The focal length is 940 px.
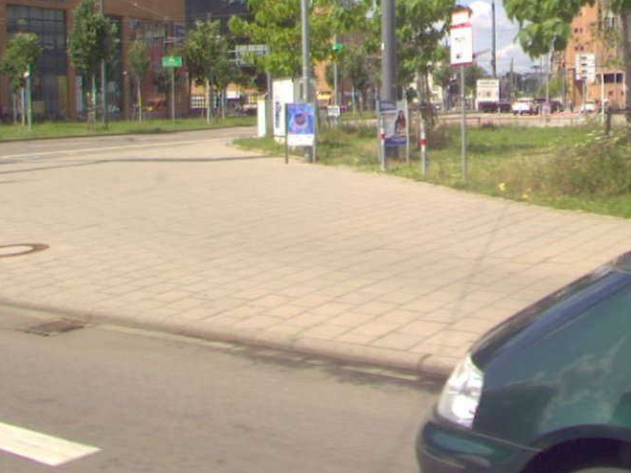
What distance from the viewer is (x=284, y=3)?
31.9 m

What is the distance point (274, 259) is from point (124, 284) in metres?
1.41

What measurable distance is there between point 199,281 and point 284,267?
0.78 m

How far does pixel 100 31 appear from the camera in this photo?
44277 mm

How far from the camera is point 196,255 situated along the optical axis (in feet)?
31.4

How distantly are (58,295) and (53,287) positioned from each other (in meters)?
0.34

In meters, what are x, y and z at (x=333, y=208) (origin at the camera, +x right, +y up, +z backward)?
(0.26, 0.36, -12.37)

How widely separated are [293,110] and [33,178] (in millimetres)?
5297

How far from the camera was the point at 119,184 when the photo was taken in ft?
55.9

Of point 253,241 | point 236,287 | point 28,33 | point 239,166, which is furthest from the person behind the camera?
point 28,33

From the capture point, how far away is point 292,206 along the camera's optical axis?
12.7 metres

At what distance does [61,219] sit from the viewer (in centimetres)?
1260

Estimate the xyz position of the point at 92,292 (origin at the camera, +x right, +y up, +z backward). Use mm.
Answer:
(-1800, -420, -8205)

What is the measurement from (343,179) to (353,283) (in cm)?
823

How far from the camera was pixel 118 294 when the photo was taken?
26.8ft

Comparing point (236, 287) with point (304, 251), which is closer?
point (236, 287)

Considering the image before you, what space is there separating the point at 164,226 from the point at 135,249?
1489 mm

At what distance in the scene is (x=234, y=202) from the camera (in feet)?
44.1

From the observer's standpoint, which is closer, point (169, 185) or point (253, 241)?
point (253, 241)

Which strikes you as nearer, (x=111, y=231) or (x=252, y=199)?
(x=111, y=231)

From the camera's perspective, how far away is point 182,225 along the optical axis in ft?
37.8

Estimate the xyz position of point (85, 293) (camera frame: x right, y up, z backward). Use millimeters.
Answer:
(-1858, -425, -8234)

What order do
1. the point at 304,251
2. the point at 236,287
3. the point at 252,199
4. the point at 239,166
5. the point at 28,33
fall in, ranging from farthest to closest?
the point at 28,33
the point at 239,166
the point at 252,199
the point at 304,251
the point at 236,287
